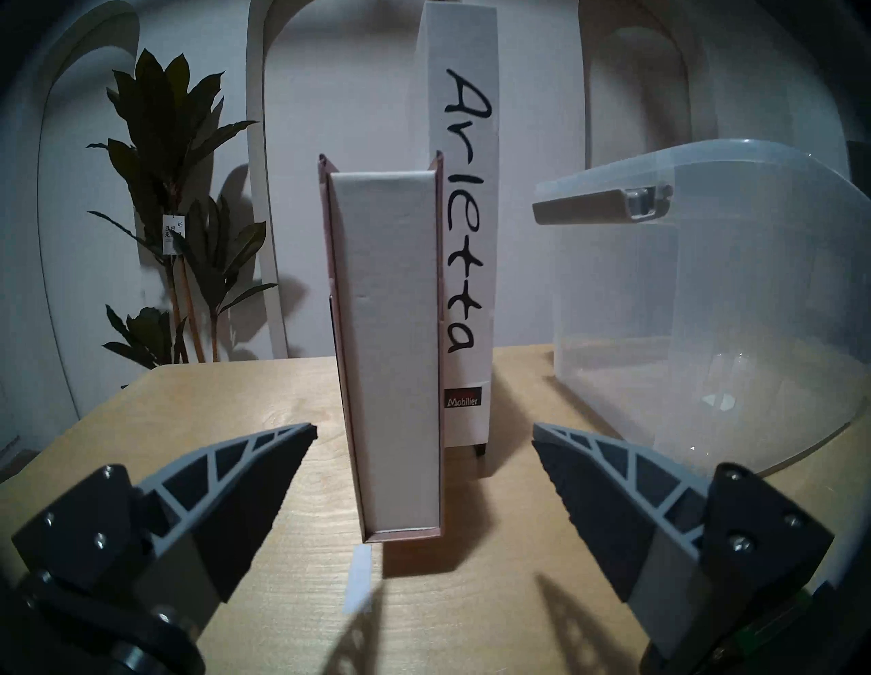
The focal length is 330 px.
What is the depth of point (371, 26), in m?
1.170
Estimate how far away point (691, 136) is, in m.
1.449
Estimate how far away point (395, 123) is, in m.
1.299
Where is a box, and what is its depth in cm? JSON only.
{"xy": [382, 219], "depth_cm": 11.4}
